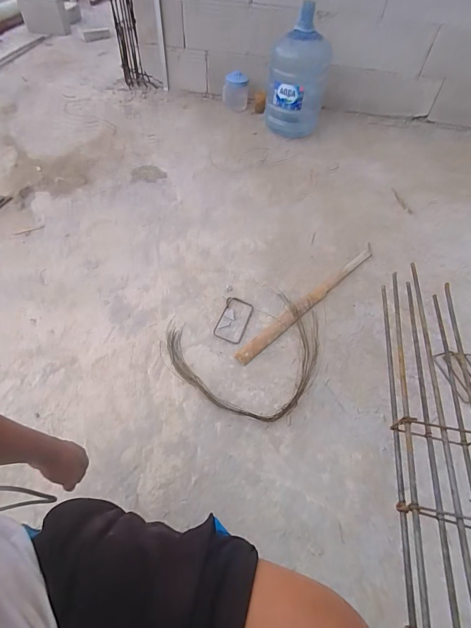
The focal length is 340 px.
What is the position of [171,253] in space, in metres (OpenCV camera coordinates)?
(-0.250, -0.235, 1.337)

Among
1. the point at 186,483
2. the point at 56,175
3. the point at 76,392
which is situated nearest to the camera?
the point at 186,483

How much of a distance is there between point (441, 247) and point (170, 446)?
1229mm

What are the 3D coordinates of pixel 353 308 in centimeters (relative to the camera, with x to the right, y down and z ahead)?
(38.5, -1.8, 111.1)

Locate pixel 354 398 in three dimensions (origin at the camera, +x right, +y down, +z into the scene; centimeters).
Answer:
(32.1, 22.8, 92.1)

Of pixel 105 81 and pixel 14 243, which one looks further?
pixel 105 81

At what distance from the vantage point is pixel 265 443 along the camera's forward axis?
83.1cm

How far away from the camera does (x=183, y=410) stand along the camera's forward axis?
2.901ft

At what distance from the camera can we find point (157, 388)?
0.936m

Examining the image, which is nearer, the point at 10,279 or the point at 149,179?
the point at 10,279

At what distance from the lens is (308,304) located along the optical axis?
1.102 metres

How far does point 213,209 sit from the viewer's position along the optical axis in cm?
144.8

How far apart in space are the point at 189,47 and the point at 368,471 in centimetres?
273.8

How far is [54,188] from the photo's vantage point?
1.648m

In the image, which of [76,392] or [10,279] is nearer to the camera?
[76,392]

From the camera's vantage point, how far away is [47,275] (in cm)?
125.3

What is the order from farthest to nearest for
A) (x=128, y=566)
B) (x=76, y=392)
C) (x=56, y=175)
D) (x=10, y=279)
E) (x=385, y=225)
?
1. (x=56, y=175)
2. (x=385, y=225)
3. (x=10, y=279)
4. (x=76, y=392)
5. (x=128, y=566)

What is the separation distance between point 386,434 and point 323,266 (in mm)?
615

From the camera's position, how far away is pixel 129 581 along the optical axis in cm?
29.6

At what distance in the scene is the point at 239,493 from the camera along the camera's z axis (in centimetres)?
75.7

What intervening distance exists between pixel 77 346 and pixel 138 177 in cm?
104.4

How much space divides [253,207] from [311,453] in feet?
3.327

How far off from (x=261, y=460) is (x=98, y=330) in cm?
63.9
